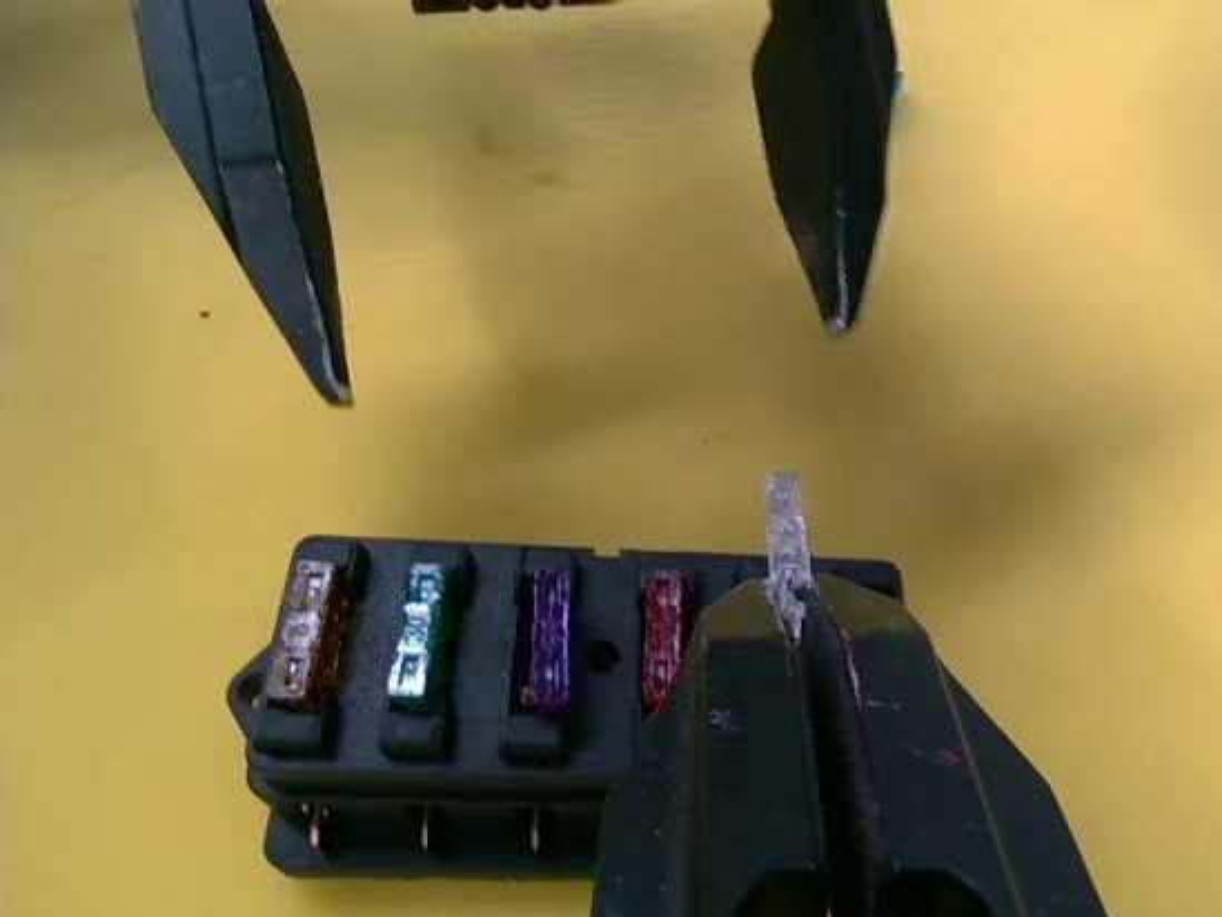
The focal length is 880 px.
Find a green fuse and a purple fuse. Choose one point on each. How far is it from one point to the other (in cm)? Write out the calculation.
Green fuse: at (428, 633), depth ~ 11.9 cm
Purple fuse: at (546, 695), depth ~ 11.6 cm
Difference across the image ~ 1.8 cm
Depth difference = 11.9 - 11.6 = 0.3 cm
Straight-line distance = sqrt(difference across the image**2 + depth difference**2) = sqrt(1.8**2 + 0.3**2) = 1.8 cm
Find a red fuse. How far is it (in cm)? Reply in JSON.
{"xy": [664, 588], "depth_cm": 12.5}
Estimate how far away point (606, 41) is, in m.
0.230
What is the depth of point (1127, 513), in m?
0.173
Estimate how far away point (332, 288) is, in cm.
11.6
